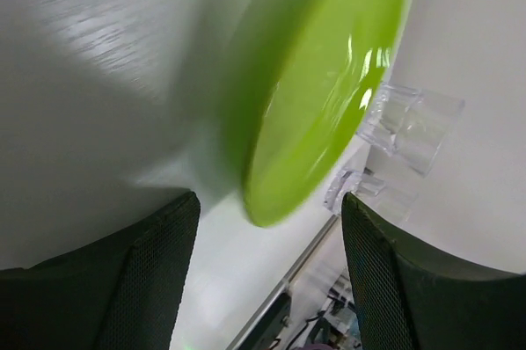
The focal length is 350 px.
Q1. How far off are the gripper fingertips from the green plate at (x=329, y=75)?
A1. 0.079 m

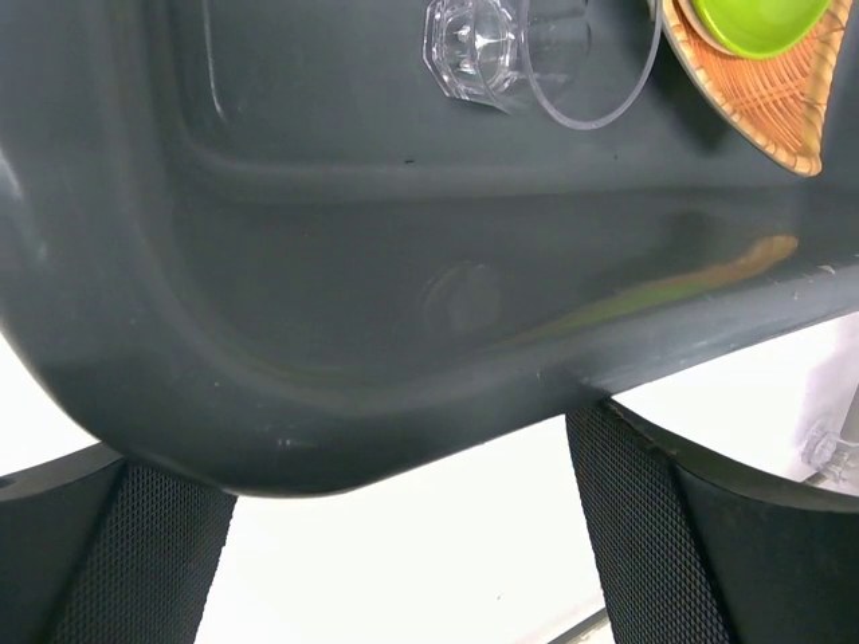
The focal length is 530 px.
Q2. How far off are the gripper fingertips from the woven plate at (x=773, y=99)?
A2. 0.276 m

